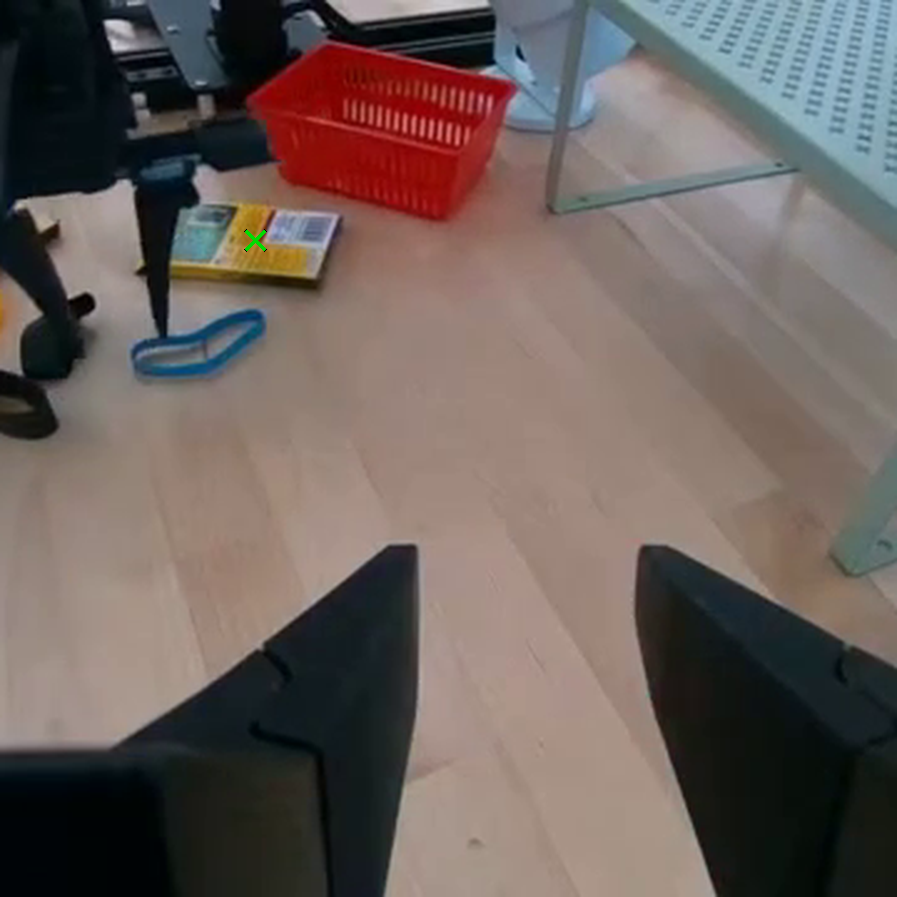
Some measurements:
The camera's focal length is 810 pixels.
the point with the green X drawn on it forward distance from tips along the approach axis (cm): 41.2
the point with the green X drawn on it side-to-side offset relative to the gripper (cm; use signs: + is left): +13.9
